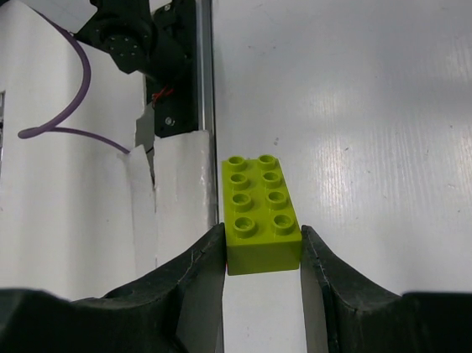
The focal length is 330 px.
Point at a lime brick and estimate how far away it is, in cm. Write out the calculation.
Position in the image: (259, 202)
Edge pixels: (223, 216), (294, 211)
Size in the image = √((294 - 223)² + (216 - 211)²) = 71 px
Physical size ≈ 3.0 cm
Depth = focal length × physical size / size in the image = 330 × 3.0 / 71 = 13.9 cm
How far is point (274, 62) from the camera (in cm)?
39.5
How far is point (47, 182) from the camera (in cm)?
57.8
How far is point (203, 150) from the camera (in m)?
0.419
